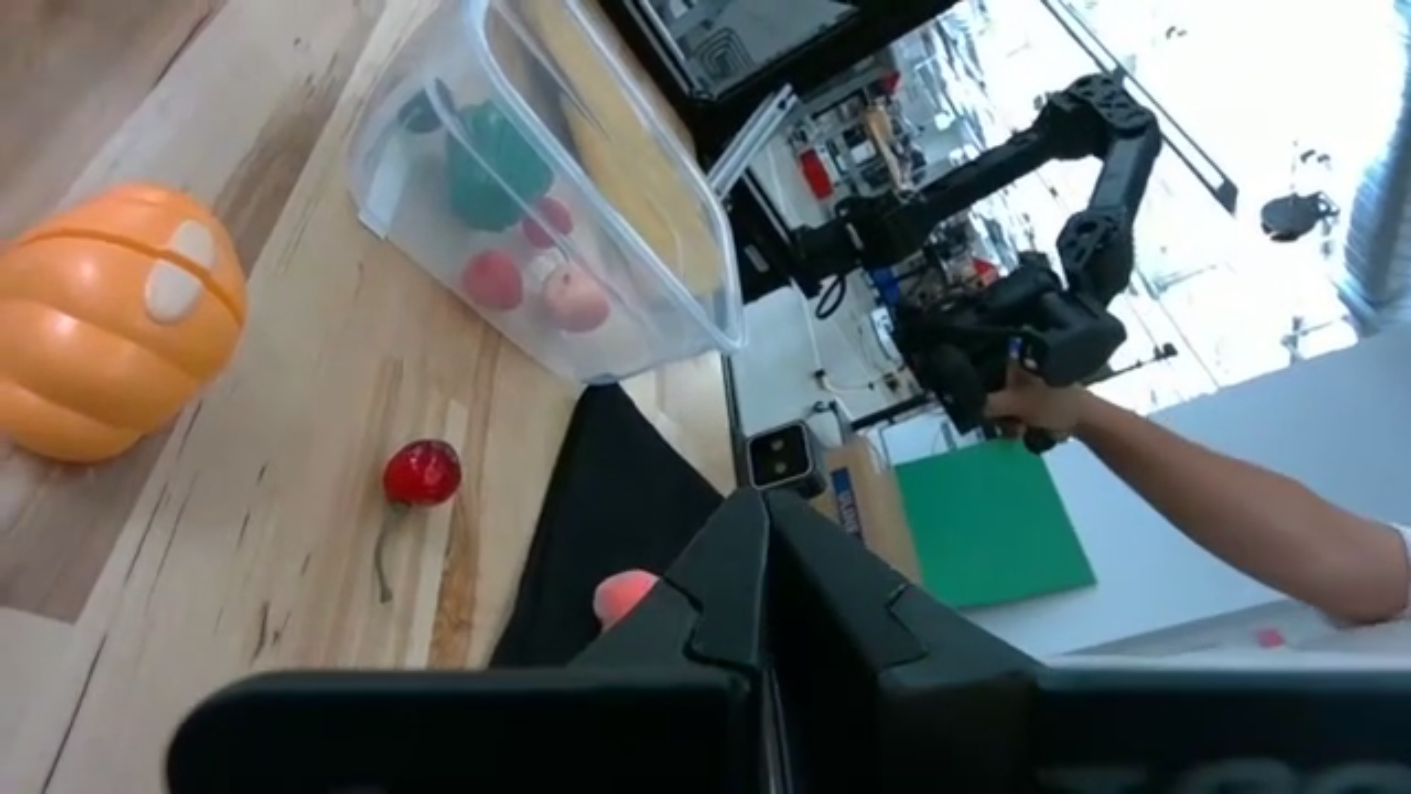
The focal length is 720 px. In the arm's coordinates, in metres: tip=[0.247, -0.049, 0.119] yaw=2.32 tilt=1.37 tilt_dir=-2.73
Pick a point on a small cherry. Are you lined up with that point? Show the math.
Small cherry: at (419, 475)
Spot straight below the gripper: (224, 732)
Error right in the image ~ 0.012 m
Error up in the image ~ 0.080 m
Image right, in the arm's axes = (cos(yaw), sin(yaw)) = (cos(2.32), sin(2.32)) = (-0.681, 0.732)
Image up, in the arm's axes = (-sin(yaw), cos(yaw)) = (-0.732, -0.681)
Move = error right * image right + error up * image up = 0.012 * (-0.681, 0.732) + 0.080 * (-0.732, -0.681) = (-0.067, -0.046) m
Goal = tip + move = (0.247, -0.049) + (-0.067, -0.046) = (0.180, -0.095) m
Distance to move = sqrt((-0.067)**2 + (-0.046)**2) = 0.081 m
Lined up (within 0.02 m)? 0.081 >= 0.02, so no
